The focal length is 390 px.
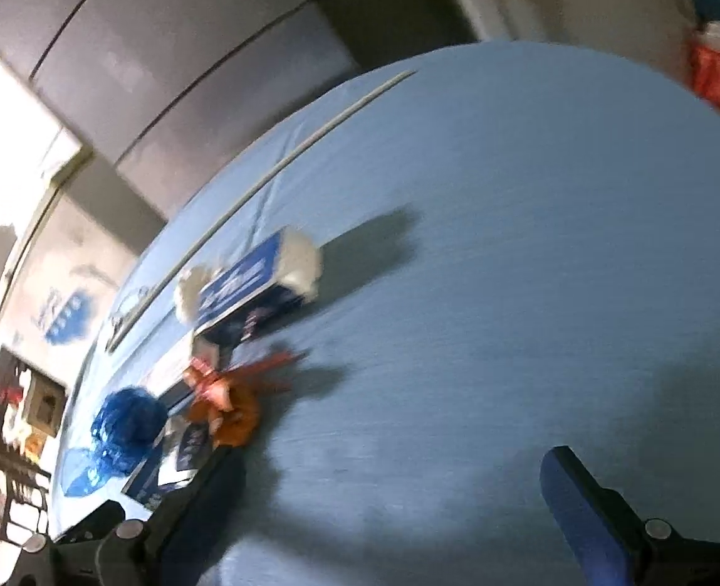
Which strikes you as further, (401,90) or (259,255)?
(401,90)

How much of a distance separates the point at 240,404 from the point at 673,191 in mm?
271

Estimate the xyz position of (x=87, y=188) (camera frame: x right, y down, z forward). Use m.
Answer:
(-0.789, -0.324, 0.886)

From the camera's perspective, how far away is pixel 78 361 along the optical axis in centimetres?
130.7

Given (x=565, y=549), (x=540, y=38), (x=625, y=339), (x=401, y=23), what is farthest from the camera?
(x=401, y=23)

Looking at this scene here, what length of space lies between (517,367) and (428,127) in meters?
0.252

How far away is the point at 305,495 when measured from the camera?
169 millimetres

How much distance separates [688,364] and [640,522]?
85 millimetres

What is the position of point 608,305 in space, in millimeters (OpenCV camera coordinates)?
(107, 3, 142)

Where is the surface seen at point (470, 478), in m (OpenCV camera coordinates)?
(0.043, 0.072, 0.133)

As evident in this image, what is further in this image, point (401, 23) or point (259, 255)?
point (401, 23)

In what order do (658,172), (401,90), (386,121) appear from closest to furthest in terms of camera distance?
(658,172) → (386,121) → (401,90)

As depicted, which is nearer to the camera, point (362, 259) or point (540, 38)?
point (362, 259)

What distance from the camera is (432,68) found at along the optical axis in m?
0.434

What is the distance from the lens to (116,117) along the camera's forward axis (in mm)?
641

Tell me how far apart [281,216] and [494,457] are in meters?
0.299

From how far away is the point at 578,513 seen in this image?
73mm

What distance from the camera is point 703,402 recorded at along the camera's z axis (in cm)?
9.6

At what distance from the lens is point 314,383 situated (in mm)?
211

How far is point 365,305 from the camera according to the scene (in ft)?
0.738

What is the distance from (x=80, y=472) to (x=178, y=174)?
0.686 meters

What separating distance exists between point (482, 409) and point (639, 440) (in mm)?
67

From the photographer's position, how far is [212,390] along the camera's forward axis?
8.45 inches
